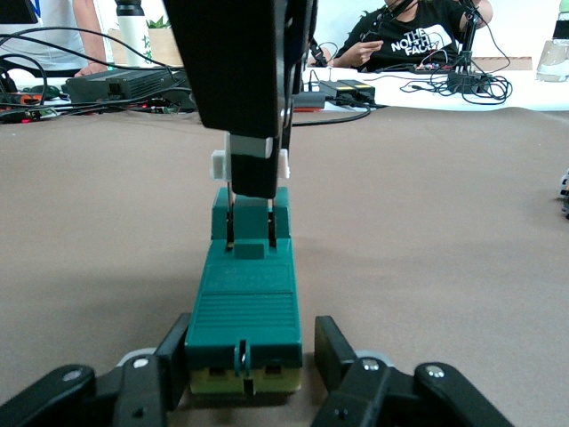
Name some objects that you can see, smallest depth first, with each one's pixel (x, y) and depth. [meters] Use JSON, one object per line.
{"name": "black power adapter", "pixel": [340, 93], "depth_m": 0.684}
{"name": "clear water bottle", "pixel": [130, 13], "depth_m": 0.804}

